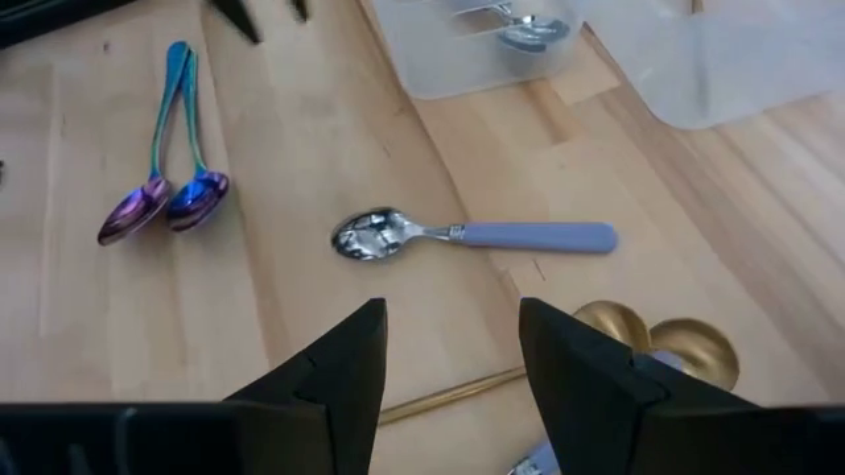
### How far are the pincers' tips from the lilac handle at (544, 236)? Roughly is fine.
around 15cm

### what sideways move puts the gripper in line with the iridescent spoon at (198, 198)? Roughly is fine.
15cm left

### How far left/right must the TCP travel to sit in line with the silver spoon at (374, 232)? Roughly is fine.
4cm left

### For this image, determine the depth of the silver spoon at (374, 232). Roughly is fine.
around 26cm

### How far in the gripper's pointing direction does the iridescent spoon at (198, 198) lie beyond the fingertips? Roughly is fine.
around 17cm

